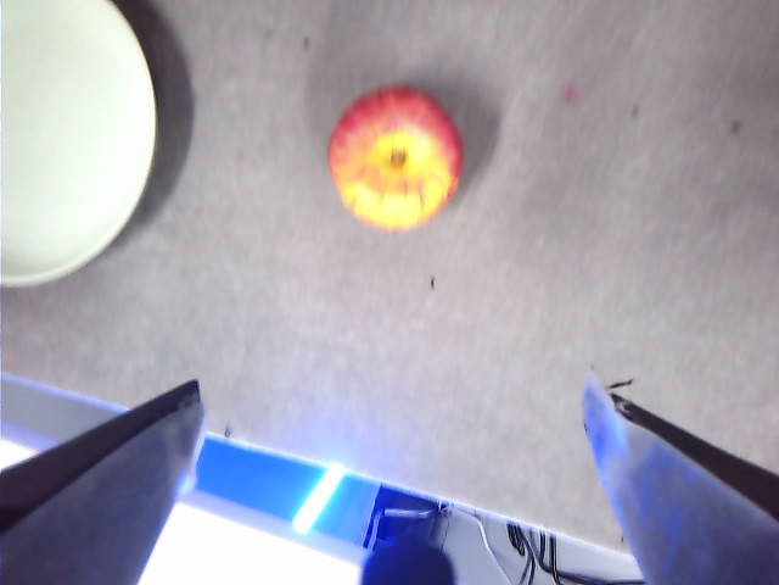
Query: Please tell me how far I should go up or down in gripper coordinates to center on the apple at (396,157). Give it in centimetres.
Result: Move 3.6cm up.
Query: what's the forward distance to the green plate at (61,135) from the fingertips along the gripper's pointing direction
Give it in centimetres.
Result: Roughly 25.6cm.
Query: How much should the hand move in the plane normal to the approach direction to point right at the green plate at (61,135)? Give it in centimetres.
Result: Move 21.9cm to the left and 3.7cm up.
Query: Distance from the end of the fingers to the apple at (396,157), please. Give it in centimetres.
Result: 16.5cm away.
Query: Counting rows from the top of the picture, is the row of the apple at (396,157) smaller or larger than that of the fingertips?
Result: The row number is smaller for the apple at (396,157).
